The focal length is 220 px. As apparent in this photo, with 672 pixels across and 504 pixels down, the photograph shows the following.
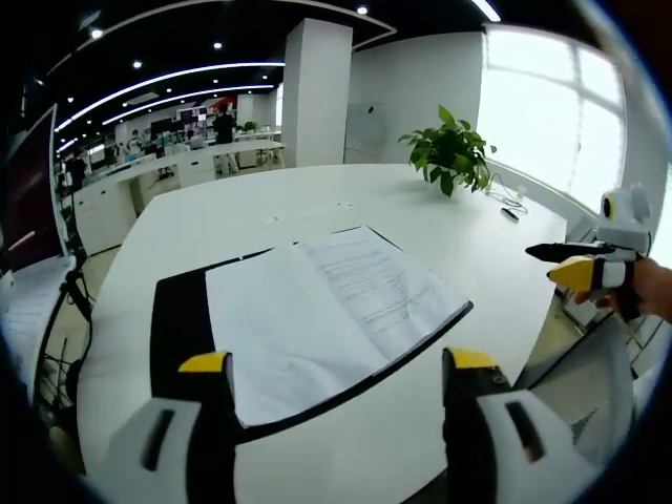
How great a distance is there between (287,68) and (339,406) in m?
3.52

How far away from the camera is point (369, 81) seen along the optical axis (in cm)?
288.7

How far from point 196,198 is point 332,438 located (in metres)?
0.84

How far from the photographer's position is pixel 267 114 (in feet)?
18.92

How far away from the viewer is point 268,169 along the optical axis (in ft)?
13.52

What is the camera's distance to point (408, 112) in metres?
2.51

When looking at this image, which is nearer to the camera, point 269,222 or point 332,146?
point 269,222

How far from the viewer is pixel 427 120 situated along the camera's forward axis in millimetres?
2317

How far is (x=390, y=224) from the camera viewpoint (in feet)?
1.86

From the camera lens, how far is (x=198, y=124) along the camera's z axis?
3.50 metres

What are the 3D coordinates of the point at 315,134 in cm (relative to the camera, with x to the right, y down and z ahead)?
(-30.2, -154.5, 261.9)

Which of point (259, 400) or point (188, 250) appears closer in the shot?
point (259, 400)

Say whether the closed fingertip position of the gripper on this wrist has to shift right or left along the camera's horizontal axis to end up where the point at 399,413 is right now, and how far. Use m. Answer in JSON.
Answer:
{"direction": "right", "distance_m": 0.063}

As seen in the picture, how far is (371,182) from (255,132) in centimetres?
479.6

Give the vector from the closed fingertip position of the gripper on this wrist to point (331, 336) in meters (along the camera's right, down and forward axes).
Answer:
(-0.013, 0.048, 0.149)

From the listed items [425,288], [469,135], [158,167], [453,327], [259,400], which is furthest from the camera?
[158,167]

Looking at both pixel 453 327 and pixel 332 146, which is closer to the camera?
pixel 453 327

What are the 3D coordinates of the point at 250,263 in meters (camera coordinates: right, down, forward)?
(-0.163, 0.021, 0.387)

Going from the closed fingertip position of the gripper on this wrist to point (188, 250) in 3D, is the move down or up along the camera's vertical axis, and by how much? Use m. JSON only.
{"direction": "up", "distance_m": 0.062}

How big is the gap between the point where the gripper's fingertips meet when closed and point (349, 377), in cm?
13.2

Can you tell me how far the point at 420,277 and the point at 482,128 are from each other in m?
2.47

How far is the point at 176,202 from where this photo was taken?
674mm

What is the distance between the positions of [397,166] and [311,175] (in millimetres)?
677

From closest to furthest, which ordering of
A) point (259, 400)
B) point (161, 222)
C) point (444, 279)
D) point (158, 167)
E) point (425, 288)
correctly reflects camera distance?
1. point (259, 400)
2. point (425, 288)
3. point (444, 279)
4. point (161, 222)
5. point (158, 167)

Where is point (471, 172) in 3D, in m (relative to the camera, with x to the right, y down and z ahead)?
(0.559, -0.332, 0.760)

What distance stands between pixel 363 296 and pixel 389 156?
321.3 centimetres

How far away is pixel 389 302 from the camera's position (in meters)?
0.31
